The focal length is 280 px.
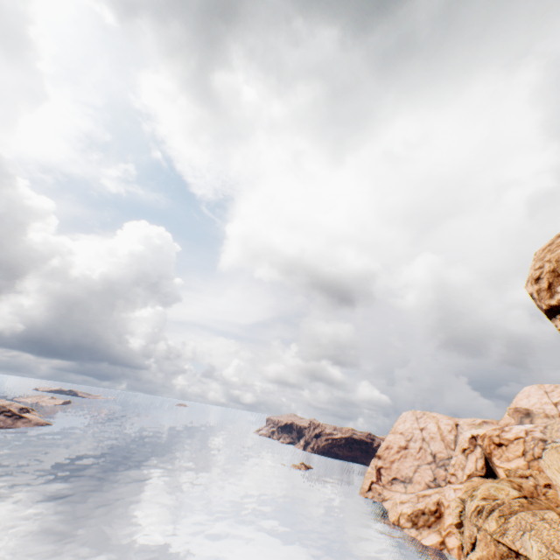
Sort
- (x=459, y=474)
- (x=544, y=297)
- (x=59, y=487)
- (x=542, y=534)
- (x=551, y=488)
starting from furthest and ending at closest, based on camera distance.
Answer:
(x=459, y=474), (x=59, y=487), (x=551, y=488), (x=542, y=534), (x=544, y=297)

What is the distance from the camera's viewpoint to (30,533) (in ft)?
135

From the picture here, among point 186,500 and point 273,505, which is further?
point 273,505

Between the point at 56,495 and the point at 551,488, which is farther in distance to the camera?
the point at 56,495

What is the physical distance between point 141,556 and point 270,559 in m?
19.6

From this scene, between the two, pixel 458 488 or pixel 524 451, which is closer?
pixel 524 451

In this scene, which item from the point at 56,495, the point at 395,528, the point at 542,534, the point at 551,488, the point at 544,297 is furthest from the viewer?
the point at 395,528

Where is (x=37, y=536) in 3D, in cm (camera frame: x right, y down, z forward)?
(-3523, 3726, 4062)

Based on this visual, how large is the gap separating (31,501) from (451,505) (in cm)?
7888

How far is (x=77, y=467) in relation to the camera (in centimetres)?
7119

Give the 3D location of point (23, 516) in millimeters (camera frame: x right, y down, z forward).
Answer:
(-41474, 38224, 45219)

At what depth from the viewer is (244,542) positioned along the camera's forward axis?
48656mm

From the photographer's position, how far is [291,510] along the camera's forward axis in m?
66.3

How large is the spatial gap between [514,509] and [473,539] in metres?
8.71

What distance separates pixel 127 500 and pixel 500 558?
221 ft

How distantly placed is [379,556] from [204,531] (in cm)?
3220

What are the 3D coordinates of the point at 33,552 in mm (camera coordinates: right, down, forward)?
(-32741, 36230, 37219)

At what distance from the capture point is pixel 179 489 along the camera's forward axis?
6781 centimetres

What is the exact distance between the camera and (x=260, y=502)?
6800 centimetres

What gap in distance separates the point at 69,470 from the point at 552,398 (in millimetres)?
130152

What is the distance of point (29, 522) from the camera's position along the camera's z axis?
144 ft

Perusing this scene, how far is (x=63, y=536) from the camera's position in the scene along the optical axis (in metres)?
41.7

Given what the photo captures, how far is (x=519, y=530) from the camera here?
4469 centimetres
